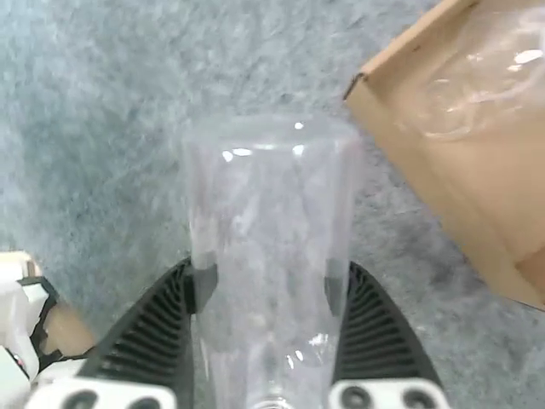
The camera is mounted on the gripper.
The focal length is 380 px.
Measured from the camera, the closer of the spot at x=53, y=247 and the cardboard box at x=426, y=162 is the cardboard box at x=426, y=162.
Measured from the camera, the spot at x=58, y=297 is 23 cm away.
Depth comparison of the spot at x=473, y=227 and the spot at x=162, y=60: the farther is the spot at x=162, y=60.
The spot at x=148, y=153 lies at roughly 24 cm from the camera.
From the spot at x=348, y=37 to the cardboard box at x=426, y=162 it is 10 cm.
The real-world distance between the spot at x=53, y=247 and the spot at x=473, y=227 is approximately 24 cm.
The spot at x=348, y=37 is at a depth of 24 cm.
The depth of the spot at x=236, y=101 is 24 cm.
